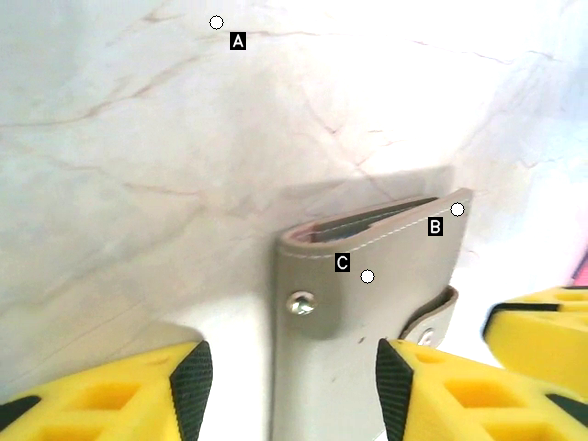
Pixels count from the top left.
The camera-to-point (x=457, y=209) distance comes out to 0.12 meters.
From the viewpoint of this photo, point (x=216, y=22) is 0.07 meters away.
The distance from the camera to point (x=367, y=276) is 0.10 meters.
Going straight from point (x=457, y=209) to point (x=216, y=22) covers 0.10 meters.
